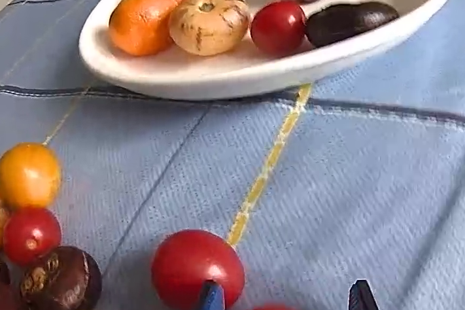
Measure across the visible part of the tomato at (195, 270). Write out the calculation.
True size ≈ 3.2 cm
Opposite edges: (151, 278), (241, 262)
Apparent size = √((241 − 151)² + (278 − 262)²) = 91 px
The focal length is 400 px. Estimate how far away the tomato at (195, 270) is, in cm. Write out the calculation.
Depth = focal length × true size ÷ apparent size = 400 × 3.2 ÷ 91 = 14.1 cm
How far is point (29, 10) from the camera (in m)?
0.414
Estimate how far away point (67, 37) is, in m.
0.325
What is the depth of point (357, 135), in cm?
18.1
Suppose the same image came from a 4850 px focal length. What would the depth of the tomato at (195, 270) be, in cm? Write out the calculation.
Depth = focal length × true size ÷ apparent size = 4850 × 3.2 ÷ 91 = 170.5 cm
